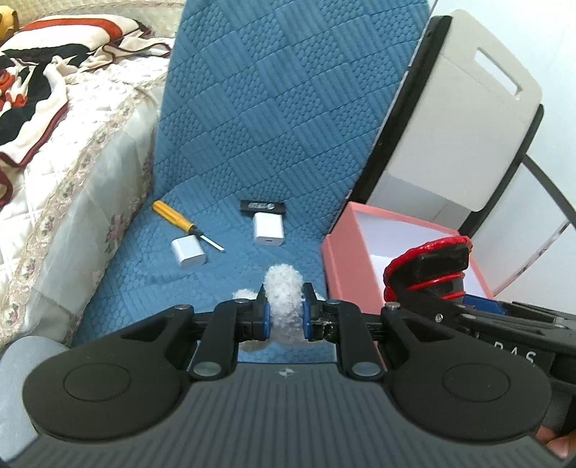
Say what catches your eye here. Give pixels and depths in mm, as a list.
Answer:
- blue quilted seat (215, 259): 457 mm
- yellow-handled screwdriver (176, 218): 474 mm
- pink box (346, 259): 450 mm
- white charger (188, 251): 424 mm
- white cabinet (516, 225): 486 mm
- black stick (262, 207): 528 mm

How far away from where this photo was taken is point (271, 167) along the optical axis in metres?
0.488

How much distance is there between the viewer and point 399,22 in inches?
12.08

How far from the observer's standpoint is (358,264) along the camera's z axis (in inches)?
16.17

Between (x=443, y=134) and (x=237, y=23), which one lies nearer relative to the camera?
(x=237, y=23)

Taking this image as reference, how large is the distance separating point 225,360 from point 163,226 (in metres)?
0.463

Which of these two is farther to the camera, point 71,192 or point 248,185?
point 248,185

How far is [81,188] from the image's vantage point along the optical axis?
11.11 inches

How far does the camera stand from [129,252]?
40.7 cm

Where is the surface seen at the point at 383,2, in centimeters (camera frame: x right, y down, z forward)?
(14.9, -34.4, 29.0)

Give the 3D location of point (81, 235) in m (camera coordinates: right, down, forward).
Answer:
(-0.278, 0.013, 0.287)

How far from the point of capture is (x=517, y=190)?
1.613 feet

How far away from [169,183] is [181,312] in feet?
1.539

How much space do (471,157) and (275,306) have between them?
52.2 centimetres

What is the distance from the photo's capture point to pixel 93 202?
30.9cm

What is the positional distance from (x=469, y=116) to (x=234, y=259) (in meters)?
0.513

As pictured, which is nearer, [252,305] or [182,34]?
[252,305]

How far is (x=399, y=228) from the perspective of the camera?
21.18 inches
